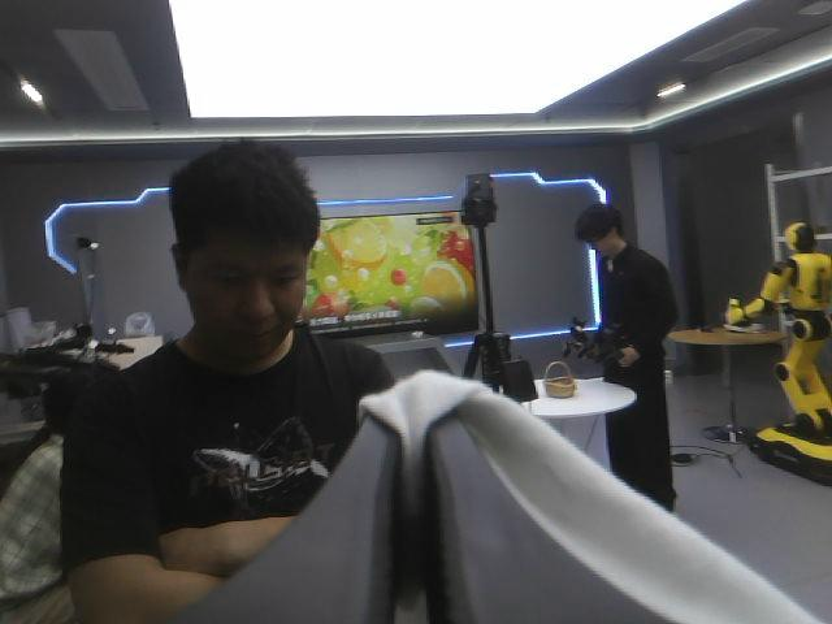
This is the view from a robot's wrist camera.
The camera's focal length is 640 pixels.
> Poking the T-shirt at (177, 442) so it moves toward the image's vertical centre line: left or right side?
Left
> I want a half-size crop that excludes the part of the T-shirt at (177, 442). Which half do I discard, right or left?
Left
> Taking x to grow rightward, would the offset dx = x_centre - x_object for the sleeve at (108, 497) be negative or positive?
Positive
